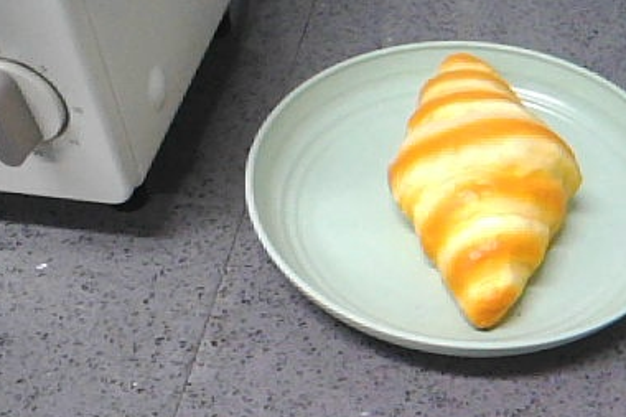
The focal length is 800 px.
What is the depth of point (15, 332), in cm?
33.0
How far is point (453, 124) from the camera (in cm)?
34.2
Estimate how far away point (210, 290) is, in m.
0.346
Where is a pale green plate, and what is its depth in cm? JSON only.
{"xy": [330, 226], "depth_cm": 36.4}
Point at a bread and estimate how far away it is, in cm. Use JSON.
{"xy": [485, 180], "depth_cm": 32.7}
